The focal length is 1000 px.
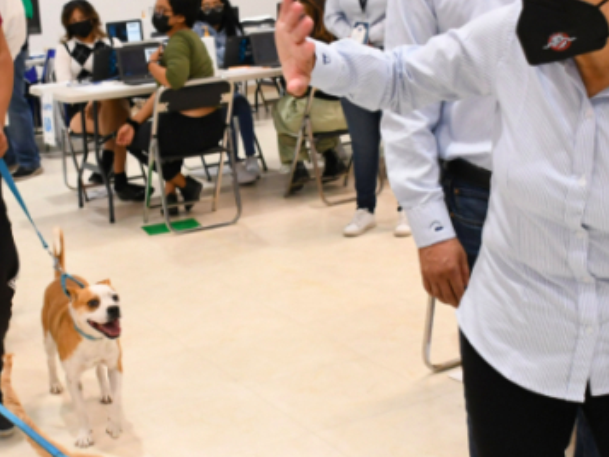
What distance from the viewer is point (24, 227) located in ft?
19.6

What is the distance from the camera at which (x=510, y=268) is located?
56.3 inches

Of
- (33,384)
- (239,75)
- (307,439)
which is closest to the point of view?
(307,439)

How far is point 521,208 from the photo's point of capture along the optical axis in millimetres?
1376

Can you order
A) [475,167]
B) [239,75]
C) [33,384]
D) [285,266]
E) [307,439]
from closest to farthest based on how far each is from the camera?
[475,167] → [307,439] → [33,384] → [285,266] → [239,75]

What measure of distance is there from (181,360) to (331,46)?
8.20 feet

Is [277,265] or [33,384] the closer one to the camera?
[33,384]

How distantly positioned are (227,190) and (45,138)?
2.94m

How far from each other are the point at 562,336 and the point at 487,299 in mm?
139

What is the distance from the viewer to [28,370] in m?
3.85

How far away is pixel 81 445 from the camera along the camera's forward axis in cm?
311

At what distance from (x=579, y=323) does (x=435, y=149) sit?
31.6 inches

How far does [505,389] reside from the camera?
1.45 meters

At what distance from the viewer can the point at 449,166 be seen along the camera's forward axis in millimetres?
2216

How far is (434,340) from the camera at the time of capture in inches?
151

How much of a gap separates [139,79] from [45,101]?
1891 mm

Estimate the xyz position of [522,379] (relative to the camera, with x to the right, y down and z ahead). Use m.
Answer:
(0.31, 0.21, 1.41)

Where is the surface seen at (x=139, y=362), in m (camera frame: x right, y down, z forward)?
(-0.63, 0.51, 3.80)

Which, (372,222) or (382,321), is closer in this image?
(382,321)

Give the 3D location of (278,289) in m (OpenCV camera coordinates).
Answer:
(-0.12, 0.28, 4.59)

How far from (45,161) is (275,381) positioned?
5.29 m

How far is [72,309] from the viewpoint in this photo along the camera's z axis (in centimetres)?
306
